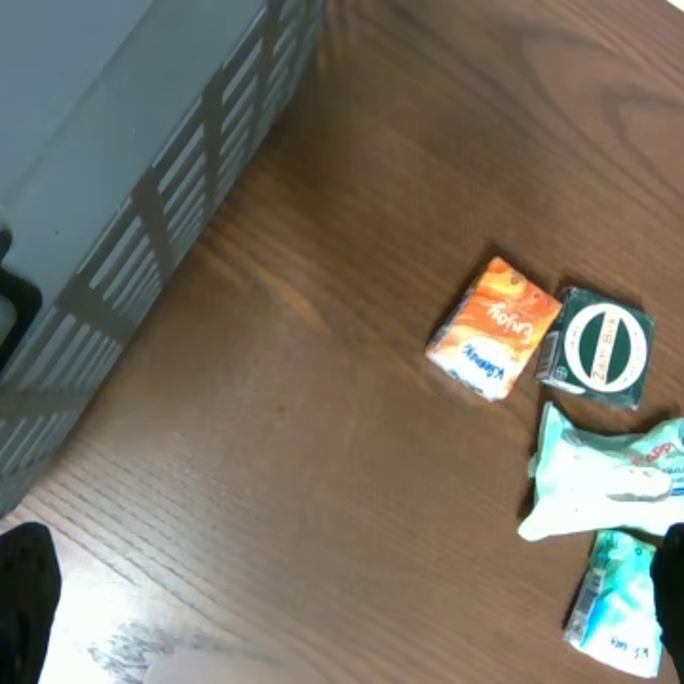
What is the depth gap between the gripper fingertips and the packet at x=614, y=481, along the approach direction only in millimetres?
222
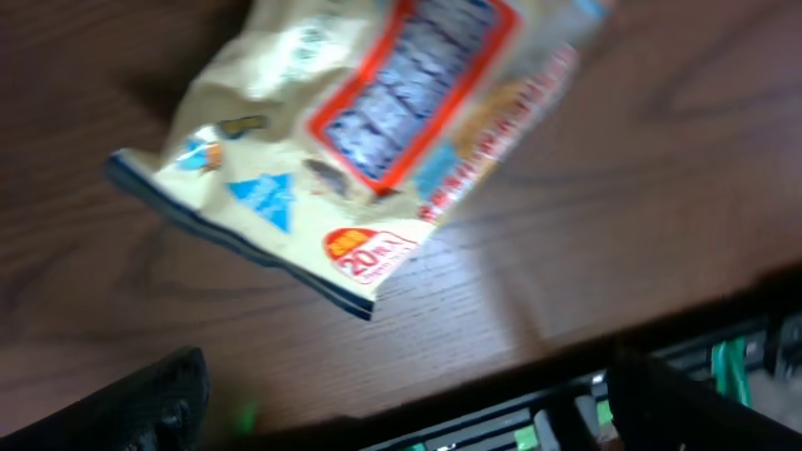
What is the depth gap between the gripper fingertips and the yellow snack bag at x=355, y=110, along the approach direction only in millimetres?
90
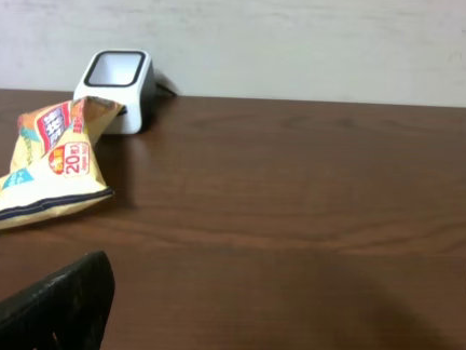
What is the depth gap between the gripper fingertips and the yellow snack bag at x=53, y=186, along the approach direction only in millimetres?
191
